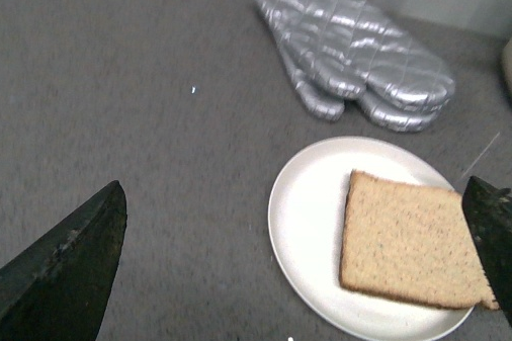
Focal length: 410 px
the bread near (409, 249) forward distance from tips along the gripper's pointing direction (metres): 0.156
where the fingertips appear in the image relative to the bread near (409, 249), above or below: above
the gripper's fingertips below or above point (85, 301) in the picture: above
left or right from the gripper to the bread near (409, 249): right
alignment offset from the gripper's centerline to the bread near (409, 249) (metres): right by 0.121; down by 0.195
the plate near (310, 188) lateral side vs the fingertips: right
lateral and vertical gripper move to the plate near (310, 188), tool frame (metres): right by 0.045; down by 0.183
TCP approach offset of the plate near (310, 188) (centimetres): 22.0
